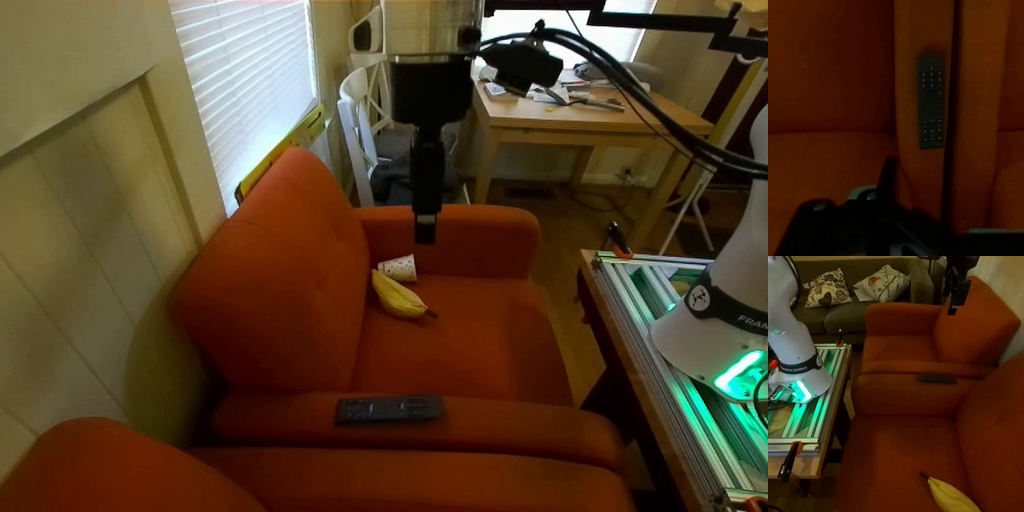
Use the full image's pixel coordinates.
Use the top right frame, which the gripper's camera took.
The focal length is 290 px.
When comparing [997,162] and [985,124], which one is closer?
[985,124]

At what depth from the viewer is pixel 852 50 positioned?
66.5 cm

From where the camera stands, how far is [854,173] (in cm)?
56.0

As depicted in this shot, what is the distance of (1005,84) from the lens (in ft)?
2.311

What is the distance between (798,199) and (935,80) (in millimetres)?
306

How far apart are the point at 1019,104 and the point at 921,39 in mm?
381

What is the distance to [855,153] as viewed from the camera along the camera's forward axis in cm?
61.5

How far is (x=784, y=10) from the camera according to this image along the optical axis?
0.634 m

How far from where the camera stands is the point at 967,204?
0.584 metres

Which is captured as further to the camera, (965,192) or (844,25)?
(844,25)

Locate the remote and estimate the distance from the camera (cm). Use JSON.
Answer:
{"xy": [932, 101], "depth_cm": 49.9}

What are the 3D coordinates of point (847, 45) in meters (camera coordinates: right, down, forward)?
(-0.107, -0.182, 0.661)

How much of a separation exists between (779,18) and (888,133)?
13.41 inches

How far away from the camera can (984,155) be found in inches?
21.43

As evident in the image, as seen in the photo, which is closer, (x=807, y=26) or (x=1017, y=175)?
(x=1017, y=175)

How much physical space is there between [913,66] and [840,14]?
249 mm

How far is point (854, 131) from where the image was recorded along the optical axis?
714mm

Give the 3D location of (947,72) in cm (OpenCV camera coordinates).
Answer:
(8.9, -9.6, 49.7)
